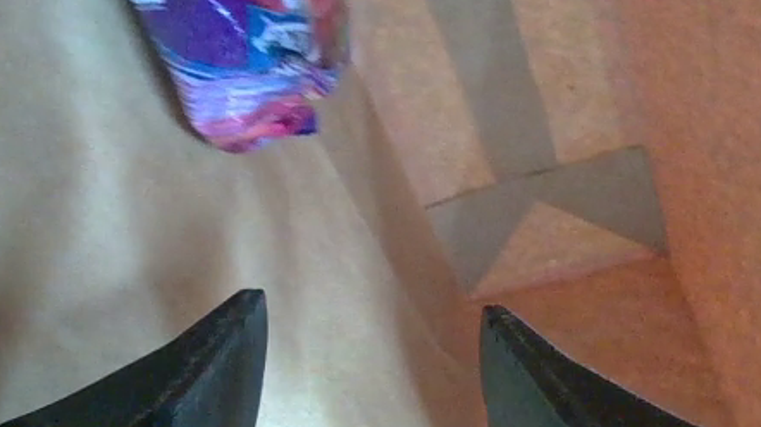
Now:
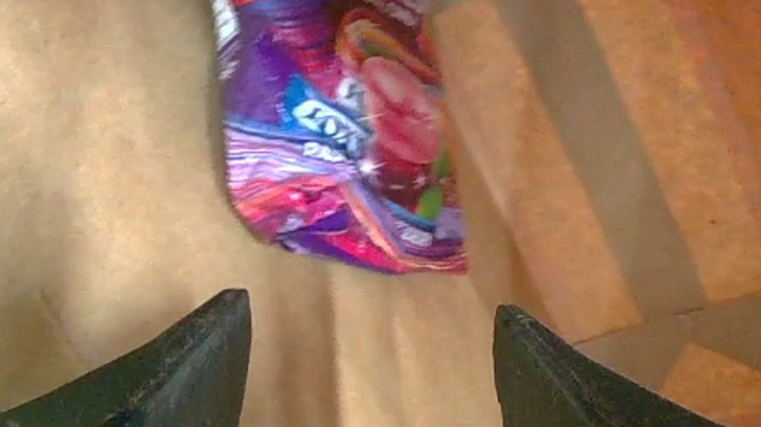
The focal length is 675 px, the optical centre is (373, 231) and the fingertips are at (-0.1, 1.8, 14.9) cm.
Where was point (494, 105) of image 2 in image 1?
out of view
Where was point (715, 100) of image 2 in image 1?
out of view
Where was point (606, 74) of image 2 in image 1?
out of view
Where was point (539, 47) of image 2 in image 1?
out of view
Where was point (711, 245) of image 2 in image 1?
[566, 109]
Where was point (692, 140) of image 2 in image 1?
[561, 3]
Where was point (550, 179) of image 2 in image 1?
[412, 40]
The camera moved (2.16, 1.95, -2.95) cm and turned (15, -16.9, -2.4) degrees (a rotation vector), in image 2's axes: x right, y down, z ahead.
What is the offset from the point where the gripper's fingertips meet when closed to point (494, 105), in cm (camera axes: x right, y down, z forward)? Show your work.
Same point in image 1: out of view, so can't triangulate
Depth by eye ≈ 29.9 cm
Right of the camera = (x - centre x) × depth / focal length = (494 - 373) × 29.9 / 675 = 5.4 cm
Down from the camera = (y - centre y) × depth / focal length = (105 - 231) × 29.9 / 675 = -5.6 cm
Offset = (right, down, depth) - fingertips = (5.4, -5.6, 29.9) - (-0.1, 1.8, 14.9) = (5.5, -7.4, 15.0) cm
Is that point where the fingertips would close? no
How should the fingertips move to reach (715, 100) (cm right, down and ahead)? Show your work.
Same point in image 1: out of view, so can't triangulate
Depth by eye ≈ 26.5 cm
Right of the camera ≈ 13.6 cm
Down from the camera ≈ -5.2 cm
Offset = (right, down, depth) - fingertips = (13.6, -5.2, 26.5) - (-0.1, 1.8, 14.9) = (13.7, -7.0, 11.6) cm
Is that point where the fingertips would close? no
